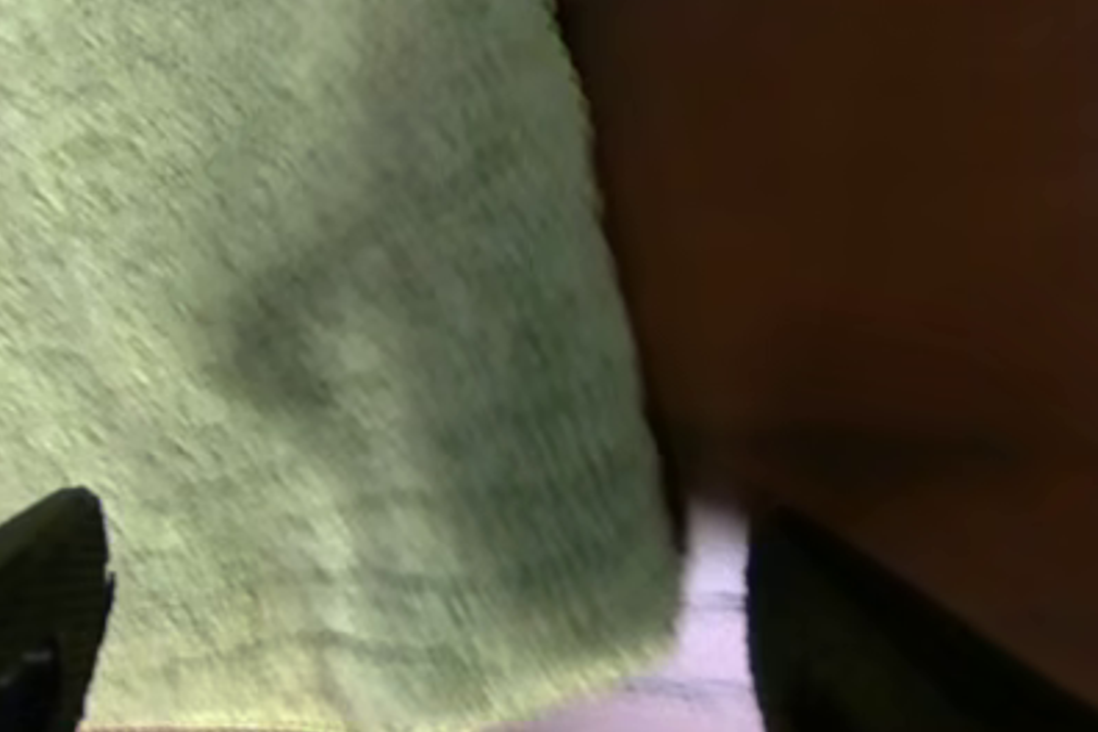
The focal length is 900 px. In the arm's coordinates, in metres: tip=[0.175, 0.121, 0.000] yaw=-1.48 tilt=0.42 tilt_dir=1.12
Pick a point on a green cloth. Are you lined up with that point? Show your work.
Green cloth: at (67, 137)
Spot straight below the gripper: (460, 520)
Gap right in the image ≈ -0.053 m
Gap up in the image ≈ 0.043 m
Image right, in the arm's axes = (cos(yaw), sin(yaw)) = (cos(-1.48), sin(-1.48)) = (0.091, -0.996)
Image up, in the arm's axes = (-sin(yaw), cos(yaw)) = (0.996, 0.091)
Move = gap right × image right + gap up × image up = -0.053 × (0.091, -0.996) + 0.043 × (0.996, 0.091) = (0.038, 0.057) m
New position = tip + move = (0.175, 0.121) + (0.038, 0.057) = (0.213, 0.178) m
Length of the move = √(0.038² + 0.057²) = 0.069 m
Lined up (within 0.02 m)? 0.069 ≥ 0.02, so no
